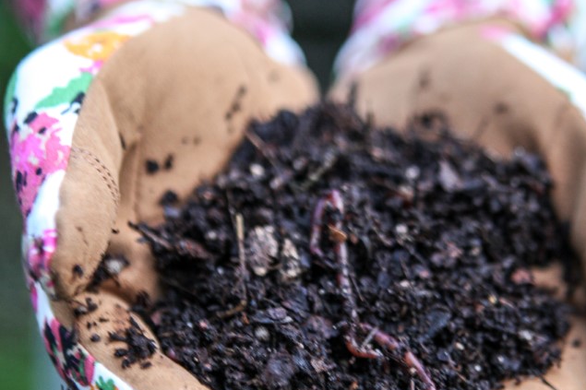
the compost pile z distance from camera: 14 in
